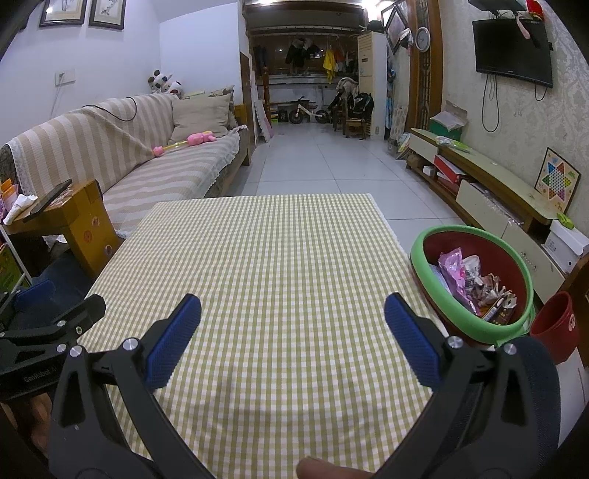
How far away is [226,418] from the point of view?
0.148m

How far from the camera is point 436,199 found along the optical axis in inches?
55.36

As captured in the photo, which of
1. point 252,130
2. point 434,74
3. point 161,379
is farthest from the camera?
point 252,130

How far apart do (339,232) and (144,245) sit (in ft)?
1.201

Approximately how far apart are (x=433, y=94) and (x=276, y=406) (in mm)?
2510

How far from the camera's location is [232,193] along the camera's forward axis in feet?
5.002

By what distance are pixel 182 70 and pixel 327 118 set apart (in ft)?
9.875

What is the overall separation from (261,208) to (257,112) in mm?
2614

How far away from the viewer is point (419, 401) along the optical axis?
0.146 m

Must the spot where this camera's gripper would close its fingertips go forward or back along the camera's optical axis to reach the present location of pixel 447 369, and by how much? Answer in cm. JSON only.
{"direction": "back", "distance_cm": 7.7}

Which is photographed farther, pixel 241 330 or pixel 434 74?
pixel 434 74

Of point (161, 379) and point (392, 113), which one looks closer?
point (161, 379)

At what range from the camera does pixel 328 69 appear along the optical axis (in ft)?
11.462

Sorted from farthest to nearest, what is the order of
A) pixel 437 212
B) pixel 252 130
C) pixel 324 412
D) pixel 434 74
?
pixel 252 130
pixel 434 74
pixel 437 212
pixel 324 412

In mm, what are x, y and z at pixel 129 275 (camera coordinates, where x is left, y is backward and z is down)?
(271, -297, 72)

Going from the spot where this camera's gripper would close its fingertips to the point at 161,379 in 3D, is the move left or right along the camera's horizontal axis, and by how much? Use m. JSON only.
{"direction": "left", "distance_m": 0.052}

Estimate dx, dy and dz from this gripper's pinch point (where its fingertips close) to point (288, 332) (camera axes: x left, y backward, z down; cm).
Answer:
(0.7, -10.3, 7.5)

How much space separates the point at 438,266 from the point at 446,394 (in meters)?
0.382

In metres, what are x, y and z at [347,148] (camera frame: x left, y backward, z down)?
(-0.623, -2.434, -0.958)

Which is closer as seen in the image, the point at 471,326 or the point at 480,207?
the point at 471,326

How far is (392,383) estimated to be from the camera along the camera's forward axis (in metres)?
0.170

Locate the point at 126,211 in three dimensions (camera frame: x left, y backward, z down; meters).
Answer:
(0.559, -0.602, -0.069)

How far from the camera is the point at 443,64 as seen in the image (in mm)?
1332

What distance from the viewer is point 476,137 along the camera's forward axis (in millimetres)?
1236

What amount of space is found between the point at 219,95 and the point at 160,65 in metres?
0.851

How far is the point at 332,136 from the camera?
298.1 cm

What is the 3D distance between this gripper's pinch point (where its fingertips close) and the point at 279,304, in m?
0.147
